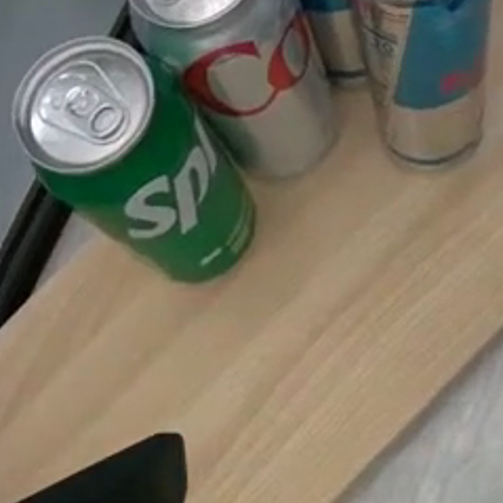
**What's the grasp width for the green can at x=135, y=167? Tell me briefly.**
About 5.8 centimeters.

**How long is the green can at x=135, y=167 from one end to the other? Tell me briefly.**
Around 12.1 centimeters, longest side.

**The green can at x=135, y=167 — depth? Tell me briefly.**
Depth: 24.4 centimeters.

